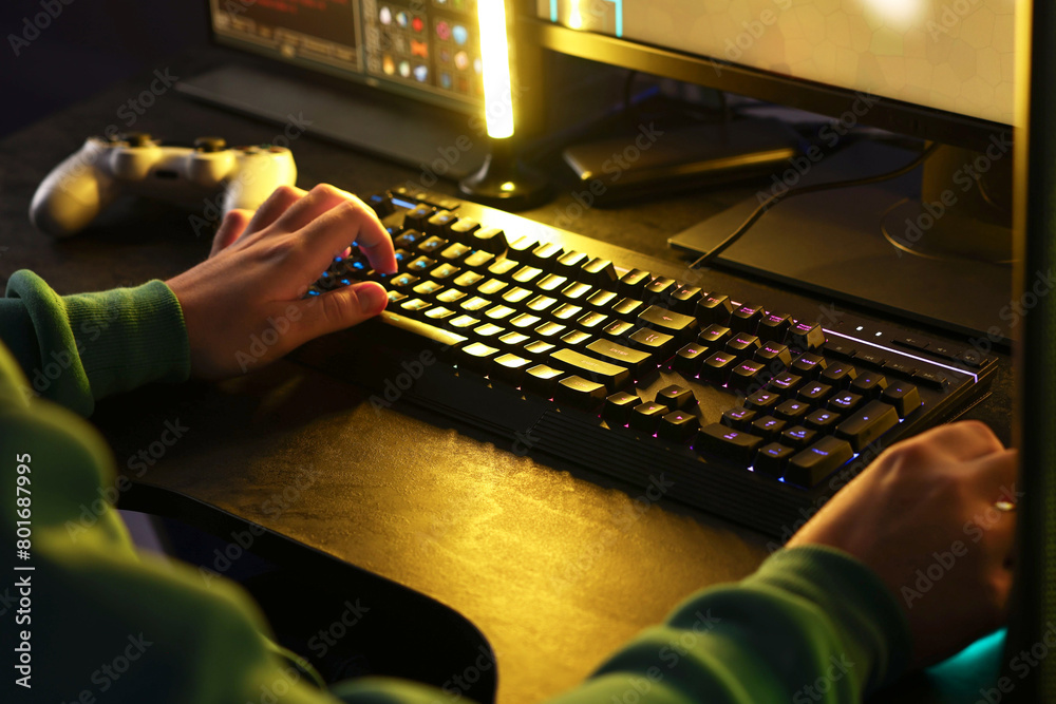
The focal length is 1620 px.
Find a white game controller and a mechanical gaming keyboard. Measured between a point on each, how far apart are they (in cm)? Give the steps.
White game controller: pixel (156, 178), depth ≈ 107.1 cm
Mechanical gaming keyboard: pixel (639, 362), depth ≈ 82.6 cm
Offset across the image ≈ 32.6 cm
Depth offset = 107.1 − 82.6 = 24.5 cm
Straight-line distance = √(offset across the image² + depth offset²) = √(32.6² + 24.5²) = 40.8 cm
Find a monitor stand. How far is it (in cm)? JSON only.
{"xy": [880, 240], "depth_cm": 96.9}
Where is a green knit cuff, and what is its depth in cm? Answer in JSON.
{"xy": [846, 605], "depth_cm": 68.4}
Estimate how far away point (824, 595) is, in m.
0.685
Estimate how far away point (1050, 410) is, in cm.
63.0
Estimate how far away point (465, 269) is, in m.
0.922
